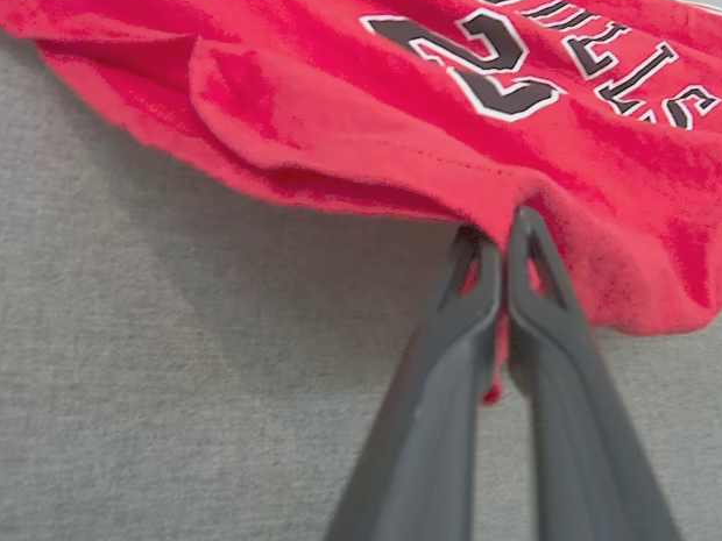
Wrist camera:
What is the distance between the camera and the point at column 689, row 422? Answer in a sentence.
From the viewpoint of this photo, the point at column 689, row 422 is 26.0cm away.
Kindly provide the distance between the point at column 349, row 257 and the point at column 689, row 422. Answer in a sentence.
The estimated distance from the point at column 689, row 422 to the point at column 349, row 257 is 18.6cm.
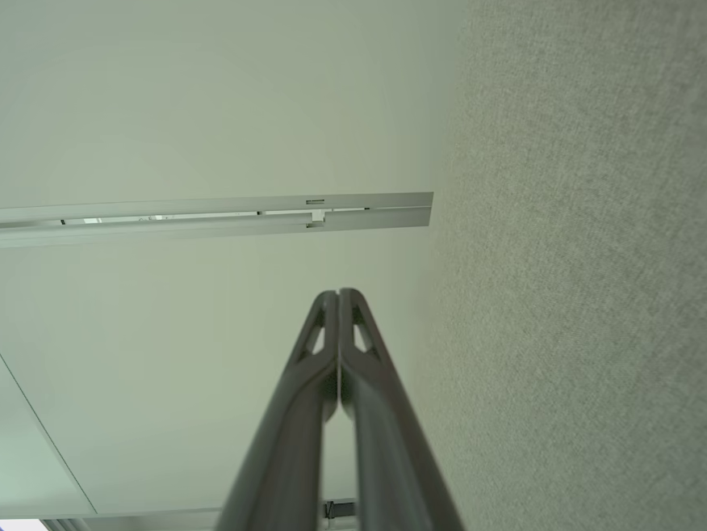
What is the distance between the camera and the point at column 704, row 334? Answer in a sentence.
From the viewpoint of this photo, the point at column 704, row 334 is 13.9cm away.
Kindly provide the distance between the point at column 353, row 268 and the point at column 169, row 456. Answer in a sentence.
The estimated distance from the point at column 169, row 456 to the point at column 353, row 268 is 80.7cm.
